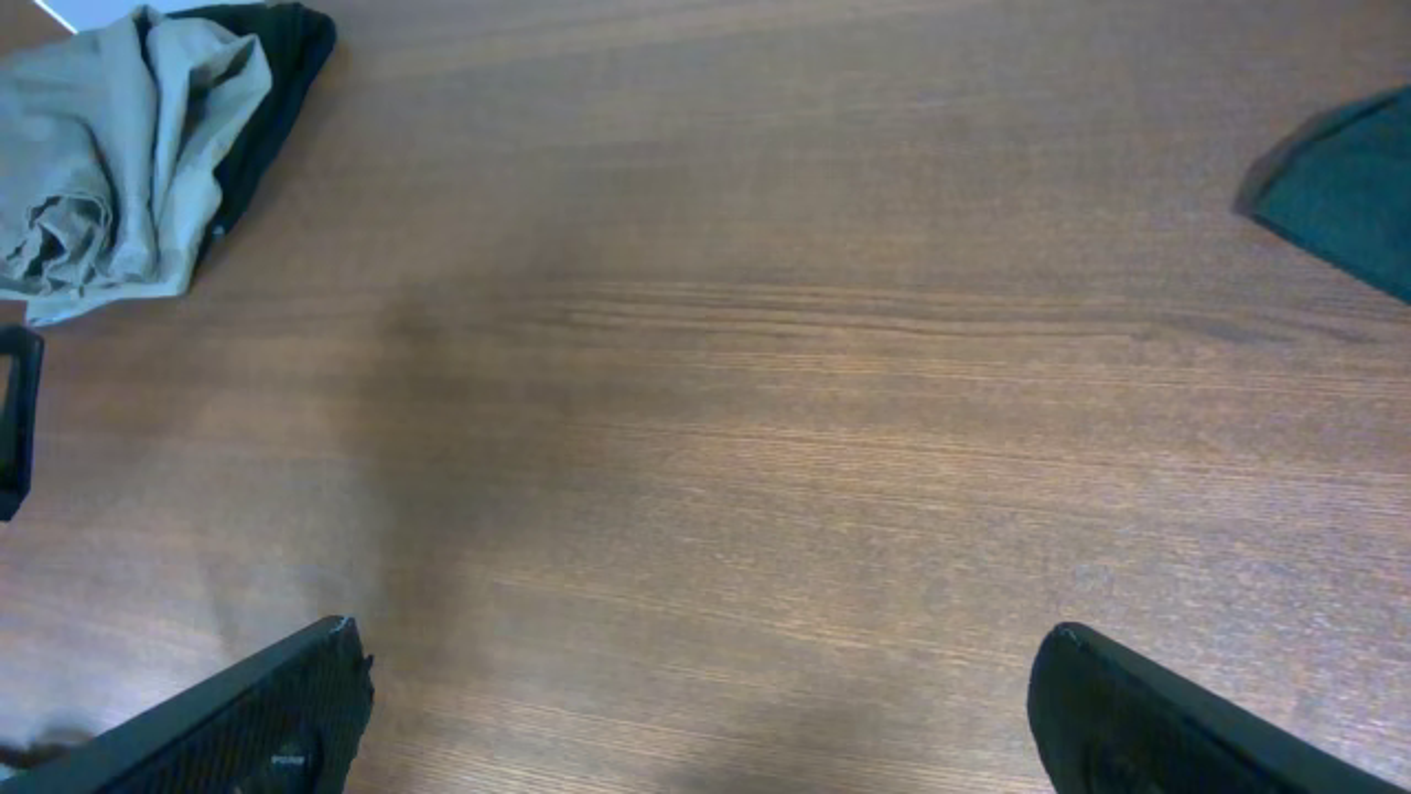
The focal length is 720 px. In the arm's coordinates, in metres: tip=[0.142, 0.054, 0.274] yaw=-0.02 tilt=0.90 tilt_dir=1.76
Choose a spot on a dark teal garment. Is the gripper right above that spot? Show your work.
Dark teal garment: at (1330, 199)
Going straight down, the gripper lands at: (854, 715)
Offset right in the picture ≈ 0.265 m
Offset up in the picture ≈ 0.242 m
Picture right, in the arm's axes = (cos(yaw), sin(yaw)) = (cos(-0.02), sin(-0.02)) = (1.000, -0.020)
Picture up, in the arm's axes = (-sin(yaw), cos(yaw)) = (0.020, 1.000)
Move = offset right · picture right + offset up · picture up = 0.265 · (1.000, -0.020) + 0.242 · (0.020, 1.000) = (0.270, 0.237) m
Target = tip + move = (0.142, 0.054) + (0.270, 0.237) = (0.412, 0.291) m
Distance to move = √(0.270² + 0.237²) = 0.359 m
Lined up (within 0.02 m)? 0.359 ≥ 0.02, so no
